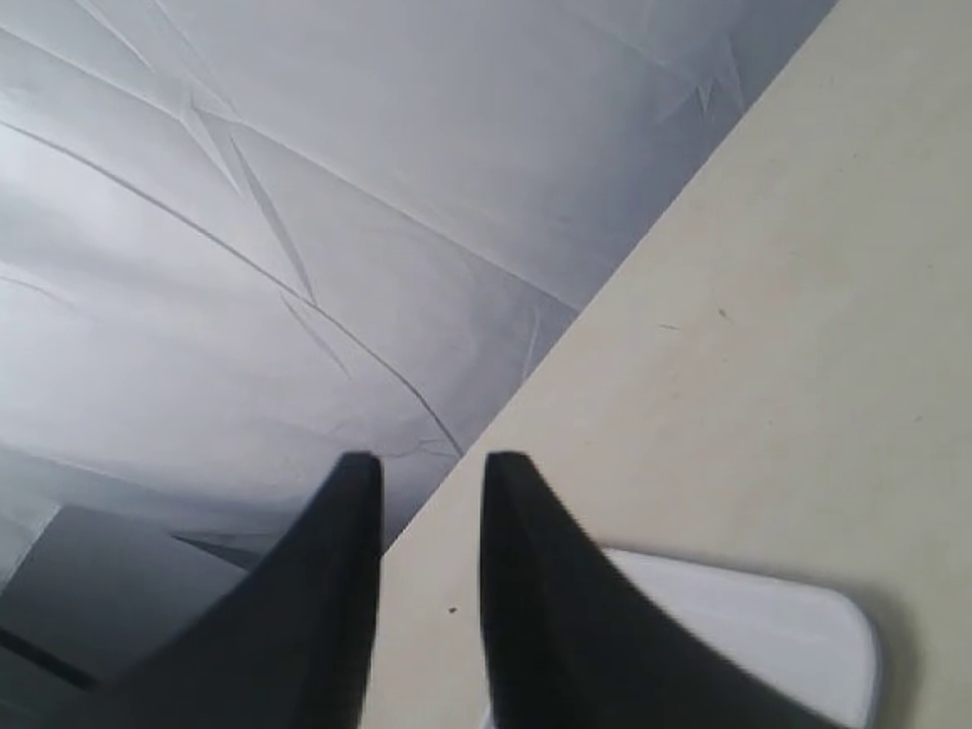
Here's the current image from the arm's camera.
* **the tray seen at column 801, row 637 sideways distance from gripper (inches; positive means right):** +6
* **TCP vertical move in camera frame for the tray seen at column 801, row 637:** down
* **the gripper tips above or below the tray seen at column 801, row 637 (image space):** above
